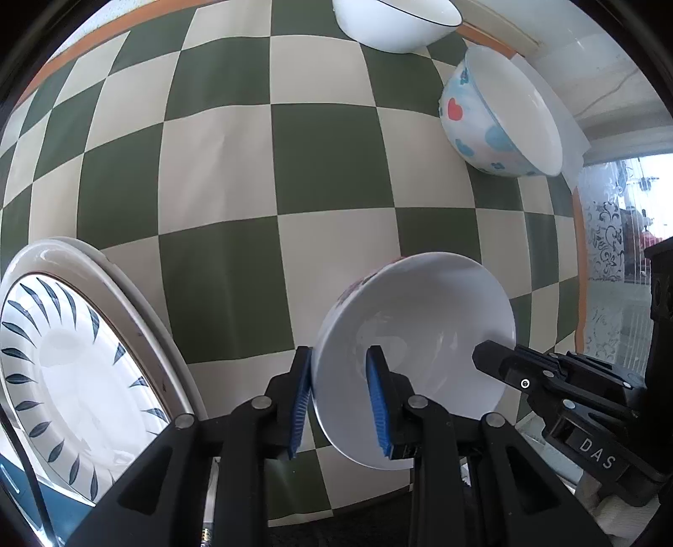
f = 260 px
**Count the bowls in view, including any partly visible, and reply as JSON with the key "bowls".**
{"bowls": 3}

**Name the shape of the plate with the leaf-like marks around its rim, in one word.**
Round

**Let me check the distance from the surface at (x=348, y=75) to the tablecloth seen at (x=236, y=177). I need it in inches. Roughly is fine.**
5 in

**how far between the surface at (x=201, y=261) and the shallow bowl seen at (x=419, y=358)
I need it in inches. Roughly is fine.**
6 in

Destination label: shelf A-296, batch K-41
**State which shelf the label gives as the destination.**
Shelf A-296

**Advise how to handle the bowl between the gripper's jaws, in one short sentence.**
Grip its rim gently and keep it steady so it doesn't slip or chip.

